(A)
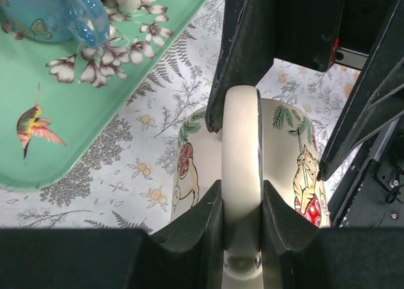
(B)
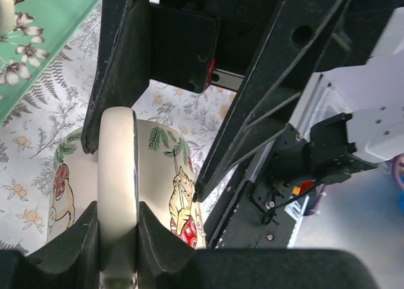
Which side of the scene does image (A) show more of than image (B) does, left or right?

left

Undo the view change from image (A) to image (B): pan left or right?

left

